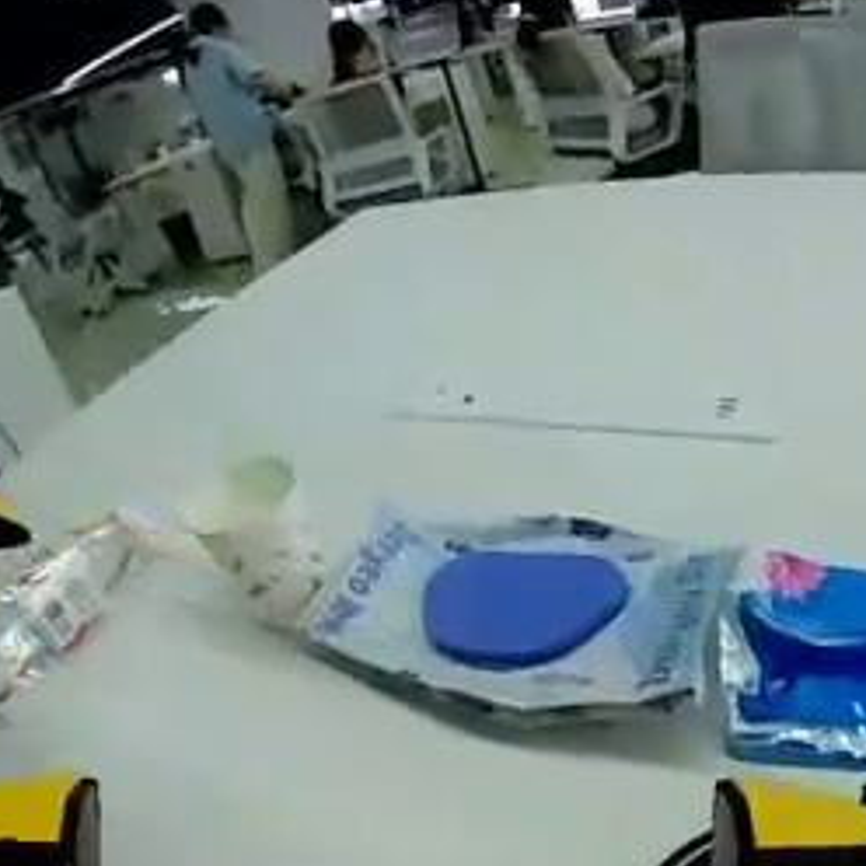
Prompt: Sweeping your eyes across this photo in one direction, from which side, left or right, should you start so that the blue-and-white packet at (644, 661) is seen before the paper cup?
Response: right

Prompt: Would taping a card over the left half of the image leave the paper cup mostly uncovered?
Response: no

